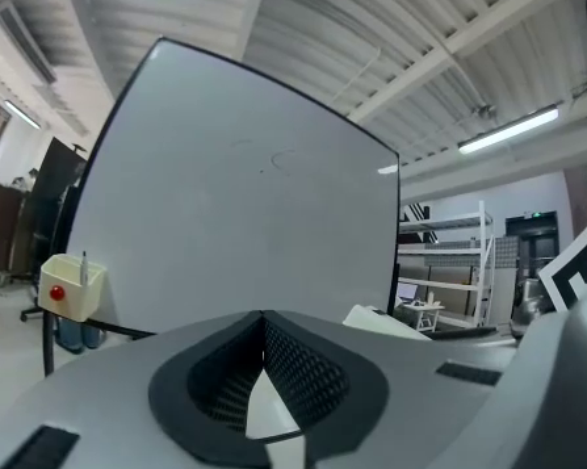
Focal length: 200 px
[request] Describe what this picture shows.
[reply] A gripper is in front of a large, mostly blank whiteboard with a few faint marks and a cream-coloured holder at its lower left, in a workshop-like room with white shelves and ceiling lights.
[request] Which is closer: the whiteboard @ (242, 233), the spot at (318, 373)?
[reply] The spot at (318, 373)
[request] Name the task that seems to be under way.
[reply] Possibly wiping or writing on a whiteboard.
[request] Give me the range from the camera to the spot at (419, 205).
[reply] 456.6 centimeters
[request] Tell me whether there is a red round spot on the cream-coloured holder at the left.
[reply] Yes, there is.
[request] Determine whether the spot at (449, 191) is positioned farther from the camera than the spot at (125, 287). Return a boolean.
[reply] True
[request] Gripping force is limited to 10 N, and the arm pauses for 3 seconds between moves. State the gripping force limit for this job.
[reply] The gripping force limit is 10 N.
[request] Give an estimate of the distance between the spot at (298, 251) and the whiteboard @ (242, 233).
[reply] 19.5 centimeters
